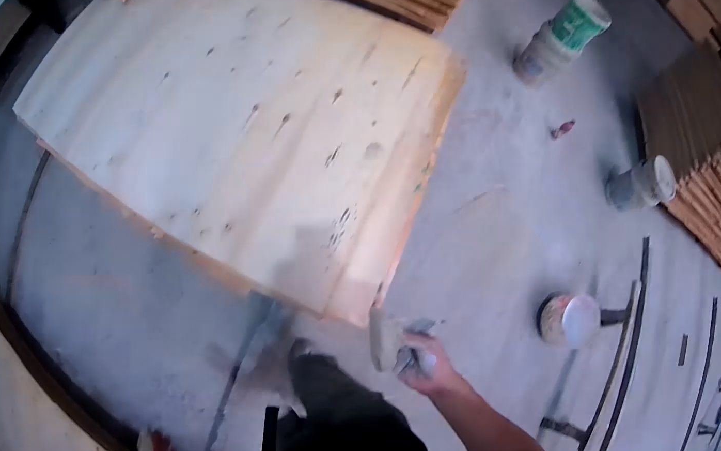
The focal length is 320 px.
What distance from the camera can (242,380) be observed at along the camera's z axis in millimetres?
1196

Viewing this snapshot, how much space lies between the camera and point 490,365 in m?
1.380

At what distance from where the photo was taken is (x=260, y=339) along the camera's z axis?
1231 millimetres

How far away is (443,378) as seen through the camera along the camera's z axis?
0.434 m

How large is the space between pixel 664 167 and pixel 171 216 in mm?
2607

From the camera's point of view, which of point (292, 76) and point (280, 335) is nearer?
point (292, 76)

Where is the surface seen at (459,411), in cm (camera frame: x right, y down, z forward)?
(14.1, 28.7, 40.8)

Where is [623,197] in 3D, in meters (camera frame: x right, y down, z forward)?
(1.816, -0.191, 1.637)

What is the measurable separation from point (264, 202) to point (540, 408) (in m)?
1.715

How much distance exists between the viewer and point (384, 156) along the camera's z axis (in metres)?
1.052

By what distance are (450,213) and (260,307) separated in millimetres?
983

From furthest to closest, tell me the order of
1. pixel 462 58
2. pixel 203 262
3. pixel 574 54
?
1. pixel 574 54
2. pixel 462 58
3. pixel 203 262

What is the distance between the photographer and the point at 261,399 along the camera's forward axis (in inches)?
47.25

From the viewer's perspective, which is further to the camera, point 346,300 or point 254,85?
point 254,85

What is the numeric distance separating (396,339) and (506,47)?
2.206 m

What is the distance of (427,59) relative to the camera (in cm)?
116.3

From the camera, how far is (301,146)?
3.380ft

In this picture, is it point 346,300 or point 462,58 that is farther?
point 462,58

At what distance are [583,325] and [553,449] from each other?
0.739 meters

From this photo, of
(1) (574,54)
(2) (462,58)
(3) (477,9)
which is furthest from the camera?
(3) (477,9)

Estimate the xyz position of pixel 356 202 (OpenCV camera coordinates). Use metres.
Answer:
(-0.011, -0.072, 1.006)

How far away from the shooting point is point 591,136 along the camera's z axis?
1780mm

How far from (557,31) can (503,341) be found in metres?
1.754
